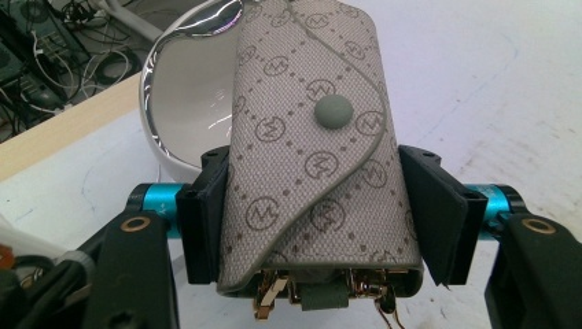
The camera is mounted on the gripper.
[INFO] measured depth of pixel (100, 40): 1395mm
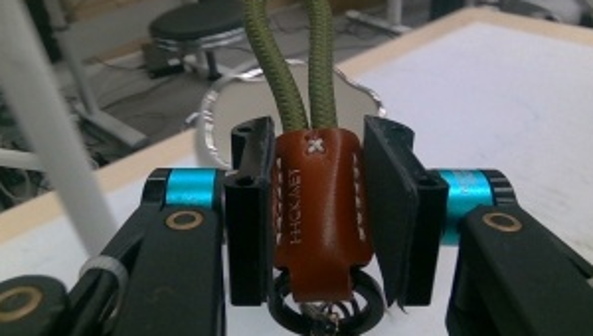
[INFO] measured depth of the keychain at pixel (313, 210): 86mm
